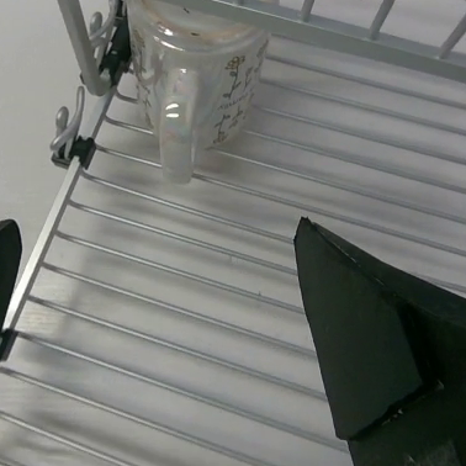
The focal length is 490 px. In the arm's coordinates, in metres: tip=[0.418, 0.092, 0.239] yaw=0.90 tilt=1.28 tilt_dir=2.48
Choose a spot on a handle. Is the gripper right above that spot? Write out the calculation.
Handle: pixel (183, 91)
Going straight down, the gripper lands at: (181, 318)
Gap right in the image ≈ 0.006 m
Gap up in the image ≈ 0.107 m
Image right, in the arm's axes = (cos(yaw), sin(yaw)) = (cos(0.90), sin(0.90)) = (0.622, 0.783)
Image up, in the arm's axes = (-sin(yaw), cos(yaw)) = (-0.783, 0.622)
Move = gap right × image right + gap up × image up = 0.006 × (0.622, 0.783) + 0.107 × (-0.783, 0.622) = (-0.080, 0.071) m
Target = tip + move = (0.418, 0.092) + (-0.080, 0.071) = (0.338, 0.163) m
Distance to move = √((-0.080)² + 0.071²) = 0.107 m
Lined up (within 0.02 m)? 0.107 ≥ 0.02, so no
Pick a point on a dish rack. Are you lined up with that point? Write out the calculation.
Dish rack: pixel (158, 350)
Going straight down, the gripper lands at: (181, 318)
Gap right in the image ≈ -0.018 m
Gap up in the image ≈ -0.023 m
Image right, in the arm's axes = (cos(yaw), sin(yaw)) = (cos(0.90), sin(0.90)) = (0.622, 0.783)
Image up, in the arm's axes = (-sin(yaw), cos(yaw)) = (-0.783, 0.622)
Move = gap right × image right + gap up × image up = -0.018 × (0.622, 0.783) + (-0.023) × (-0.783, 0.622) = (0.007, -0.028) m
Target = tip + move = (0.418, 0.092) + (0.007, -0.028) = (0.425, 0.064) m
Distance to move = √(0.007² + (-0.028)²) = 0.029 m
Lined up (within 0.02 m)? 0.029 ≥ 0.02, so no
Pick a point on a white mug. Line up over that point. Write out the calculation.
White mug: pixel (196, 61)
Going straight down, the gripper lands at: (181, 318)
Gap right in the image ≈ 0.014 m
Gap up in the image ≈ 0.119 m
Image right, in the arm's axes = (cos(yaw), sin(yaw)) = (cos(0.90), sin(0.90)) = (0.622, 0.783)
Image up, in the arm's axes = (-sin(yaw), cos(yaw)) = (-0.783, 0.622)
Move = gap right × image right + gap up × image up = 0.014 × (0.622, 0.783) + 0.119 × (-0.783, 0.622) = (-0.084, 0.085) m
Target = tip + move = (0.418, 0.092) + (-0.084, 0.085) = (0.334, 0.177) m
Distance to move = √((-0.084)² + 0.085²) = 0.120 m
Already lined up (within 0.02 m)? 0.120 ≥ 0.02, so no
